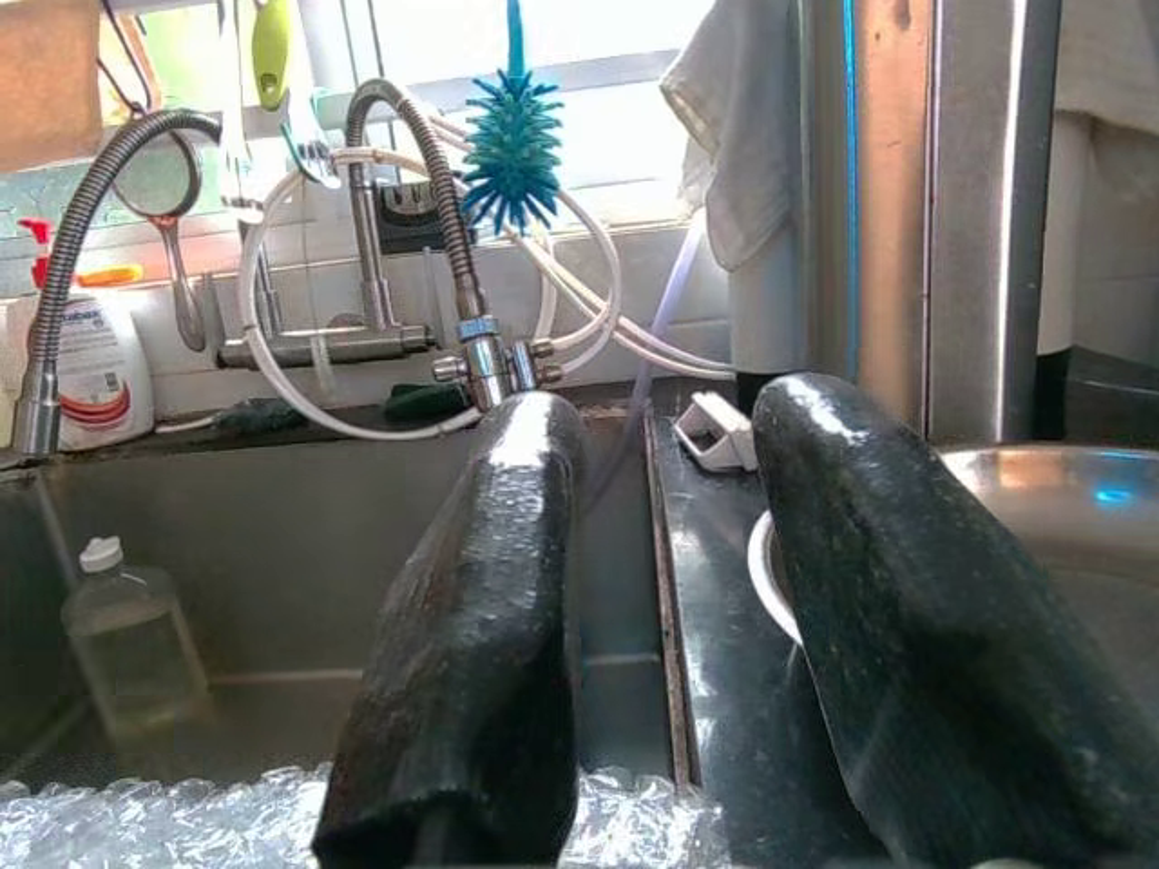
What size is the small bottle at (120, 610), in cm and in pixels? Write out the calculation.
Physical span ≈ 16.6 cm
Edge pixels: (92, 539), (166, 726)
Span in the image = √((166 - 92)² + (726 - 539)²) = 201 px
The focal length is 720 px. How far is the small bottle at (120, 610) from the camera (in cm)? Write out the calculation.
Distance from the camera = focal length × physical span / span in the image = 720 × 16.6 / 201 = 59.5 cm
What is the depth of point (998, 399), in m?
0.336
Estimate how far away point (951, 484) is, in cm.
6.6
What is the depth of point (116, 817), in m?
0.153
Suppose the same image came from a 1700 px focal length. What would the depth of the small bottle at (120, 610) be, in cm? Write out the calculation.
Distance from the camera = focal length × physical span / span in the image = 1700 × 16.6 / 201 = 140.4 cm
